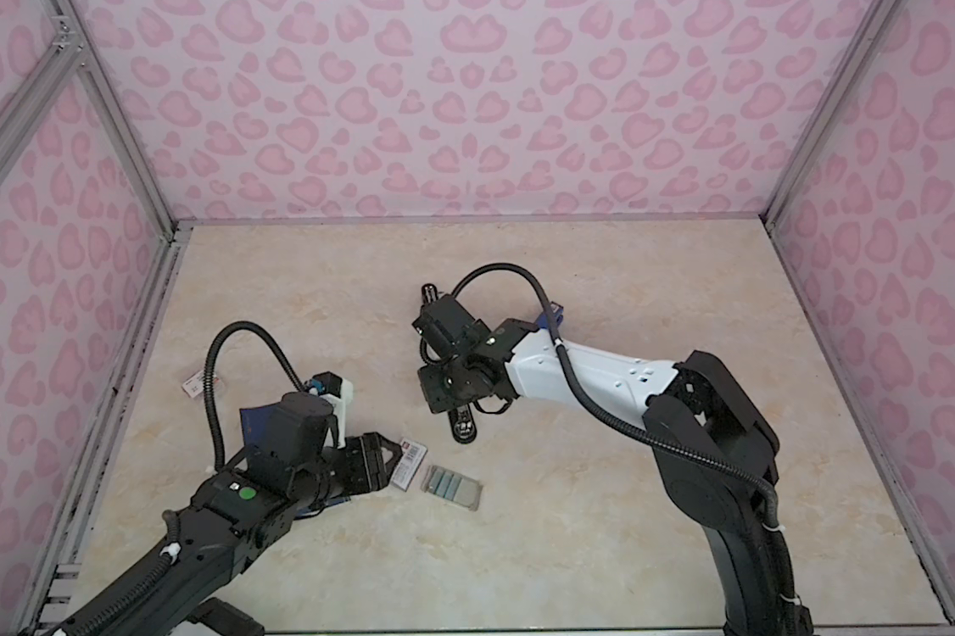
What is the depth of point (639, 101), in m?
1.075
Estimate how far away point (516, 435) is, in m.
0.949
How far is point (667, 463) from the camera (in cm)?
54.4
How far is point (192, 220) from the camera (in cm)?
125.6
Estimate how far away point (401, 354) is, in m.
1.038
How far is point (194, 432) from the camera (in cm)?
95.5
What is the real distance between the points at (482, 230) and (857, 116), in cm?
64.9
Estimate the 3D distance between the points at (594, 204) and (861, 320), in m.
0.487
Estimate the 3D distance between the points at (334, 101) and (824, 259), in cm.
90.6
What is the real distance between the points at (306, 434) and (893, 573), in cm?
78.6
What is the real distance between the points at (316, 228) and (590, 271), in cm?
52.4
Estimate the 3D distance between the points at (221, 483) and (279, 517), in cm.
6.4
